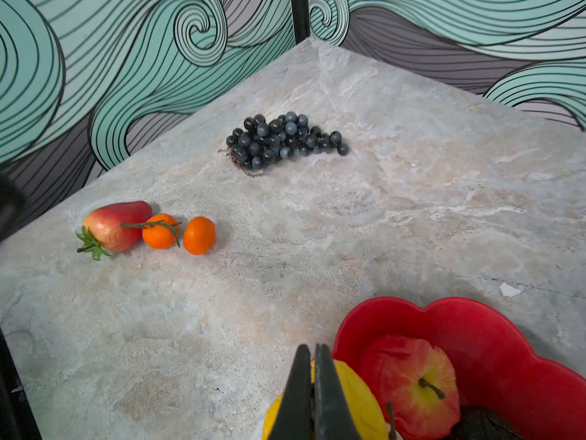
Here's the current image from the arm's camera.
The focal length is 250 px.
- How far away from the viewer does the glossy red plastic bowl at pixel x=490, y=343 sit? I need it in centimeters. Format: JSON
- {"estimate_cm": 20.2}
- Who is nearer to the camera, pixel x=124, y=98 or pixel x=437, y=302? Format: JSON
- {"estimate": "pixel x=437, y=302"}
- I want to know how far pixel x=197, y=150 is from the camera. I need it in centimeters. Format: JSON
- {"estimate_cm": 43.5}
- What's the camera depth reading for pixel x=290, y=340? I need it in centimeters. Format: JSON
- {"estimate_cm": 26.2}
- Along the viewing direction, how far away is pixel x=120, y=255? I need it in centimeters. Format: JSON
- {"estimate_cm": 34.5}
- I want to know how far pixel x=356, y=339 is from the camera. I need it in centimeters. Format: JSON
- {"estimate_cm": 21.9}
